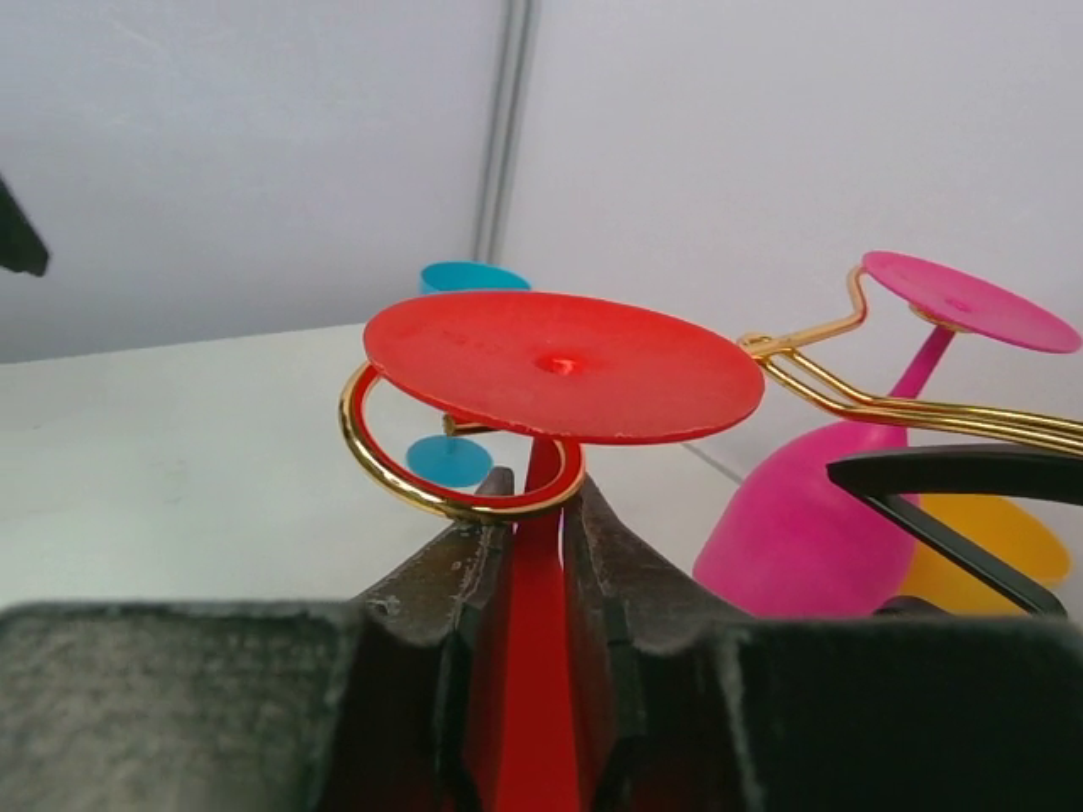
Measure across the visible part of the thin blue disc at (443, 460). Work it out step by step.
Actual size ≈ 7.2 cm
Opposite edges: (406, 460), (491, 460)
Apparent size = 491 - 406 = 85 px
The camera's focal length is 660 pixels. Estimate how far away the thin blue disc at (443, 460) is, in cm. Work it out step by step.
Depth = focal length · actual size / apparent size = 660 · 7.2 / 85 = 55.9 cm
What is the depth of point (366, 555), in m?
0.455
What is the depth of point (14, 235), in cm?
23.7
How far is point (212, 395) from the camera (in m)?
0.590
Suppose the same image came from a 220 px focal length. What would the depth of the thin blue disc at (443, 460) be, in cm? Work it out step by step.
Depth = focal length · actual size / apparent size = 220 · 7.2 / 85 = 18.6 cm
